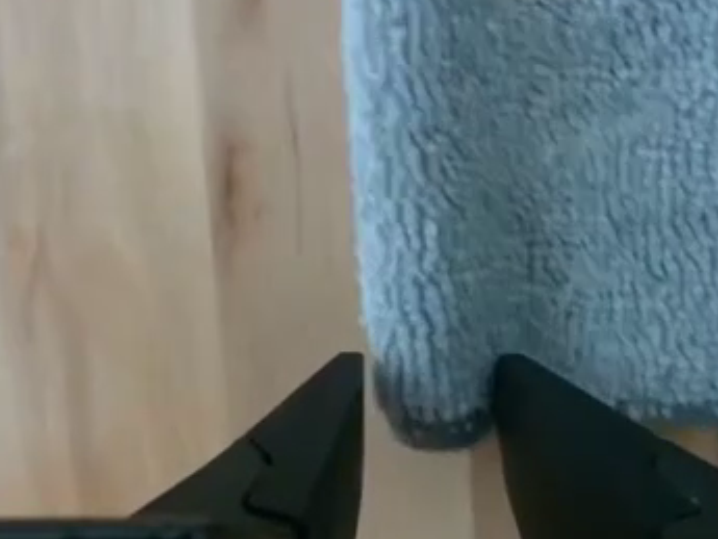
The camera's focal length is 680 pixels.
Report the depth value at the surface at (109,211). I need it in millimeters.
about 123 mm
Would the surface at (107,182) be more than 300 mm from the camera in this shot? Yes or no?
no
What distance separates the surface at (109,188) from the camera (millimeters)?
about 122 mm
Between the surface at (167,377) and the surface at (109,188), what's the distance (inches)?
about 1.4 in
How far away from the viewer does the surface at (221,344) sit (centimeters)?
about 12.2 cm
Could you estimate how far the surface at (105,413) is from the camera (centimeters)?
about 12.7 cm
